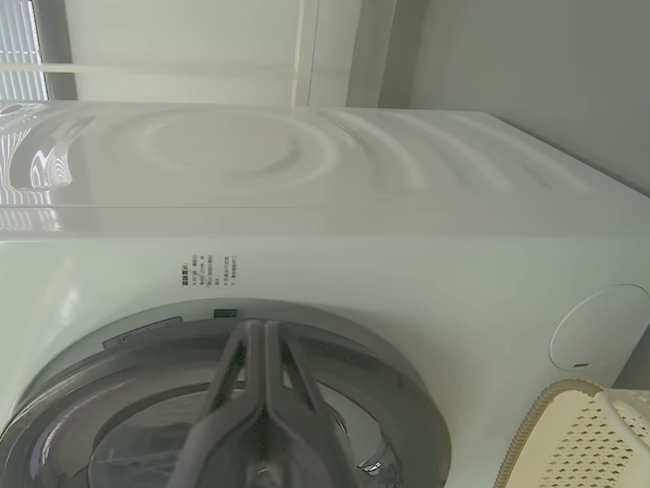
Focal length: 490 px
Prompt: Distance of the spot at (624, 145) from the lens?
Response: ~0.630 metres

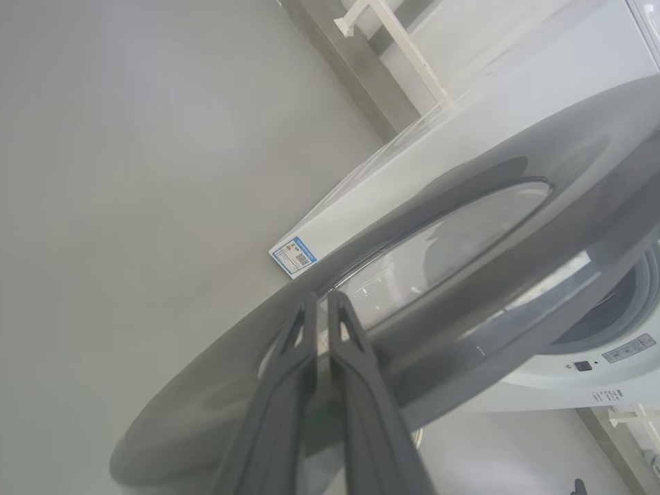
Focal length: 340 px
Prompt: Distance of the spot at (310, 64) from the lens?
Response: ~1.283 metres

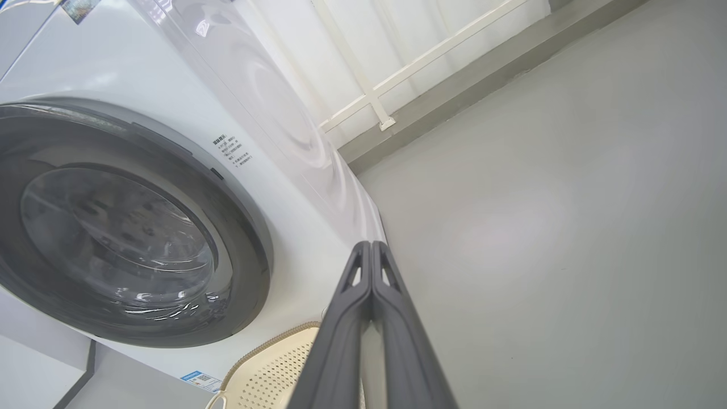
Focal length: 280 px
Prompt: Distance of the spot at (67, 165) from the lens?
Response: ~0.358 metres

